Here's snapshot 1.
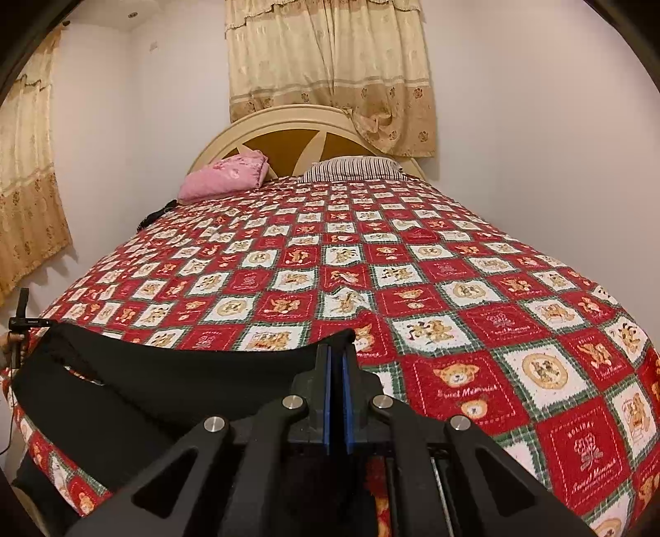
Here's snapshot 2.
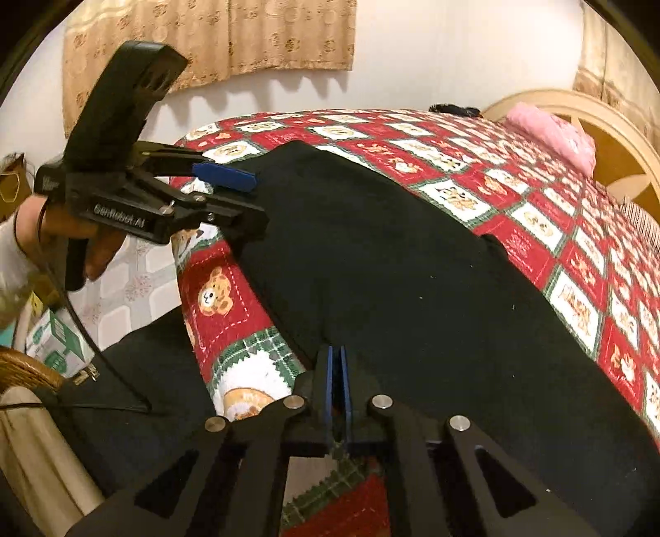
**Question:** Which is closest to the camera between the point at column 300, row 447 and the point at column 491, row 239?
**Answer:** The point at column 300, row 447

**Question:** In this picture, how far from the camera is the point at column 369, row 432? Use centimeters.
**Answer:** 6.6 centimeters

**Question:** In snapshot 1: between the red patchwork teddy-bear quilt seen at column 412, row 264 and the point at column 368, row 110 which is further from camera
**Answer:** The point at column 368, row 110

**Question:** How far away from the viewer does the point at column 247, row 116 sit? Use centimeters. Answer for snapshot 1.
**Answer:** 146.4 centimeters

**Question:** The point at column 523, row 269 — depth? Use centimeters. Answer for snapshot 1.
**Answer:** 36.7 centimeters

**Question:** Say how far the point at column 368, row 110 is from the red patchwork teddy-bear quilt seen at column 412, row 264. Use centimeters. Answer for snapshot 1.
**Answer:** 153.3 centimeters

